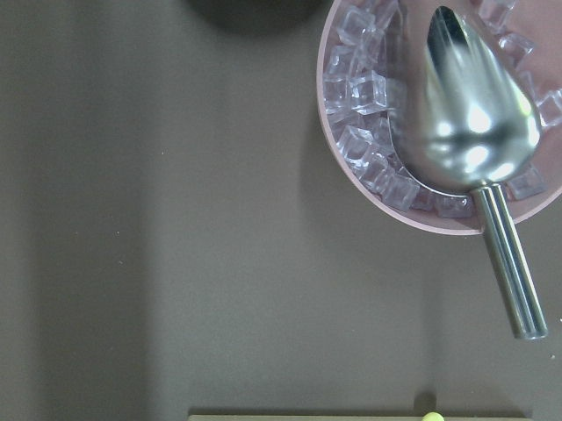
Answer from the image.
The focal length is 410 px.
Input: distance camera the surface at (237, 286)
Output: 13.8 in
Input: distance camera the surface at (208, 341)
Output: 13.8 in
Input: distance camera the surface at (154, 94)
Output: 12.9 in
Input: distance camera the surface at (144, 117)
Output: 12.9 in
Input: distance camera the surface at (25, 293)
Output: 13.0 in
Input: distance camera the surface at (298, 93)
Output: 13.4 in
